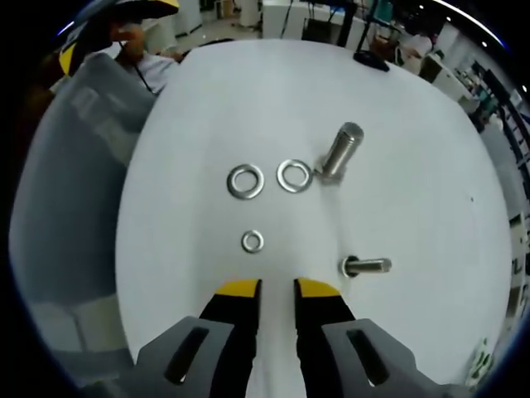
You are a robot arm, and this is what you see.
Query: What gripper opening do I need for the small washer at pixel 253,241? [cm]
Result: 1.9
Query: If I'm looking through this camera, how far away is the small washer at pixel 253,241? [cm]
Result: 14.5
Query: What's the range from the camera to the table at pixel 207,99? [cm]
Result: 21.1
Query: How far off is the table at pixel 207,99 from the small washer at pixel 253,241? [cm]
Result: 20.9
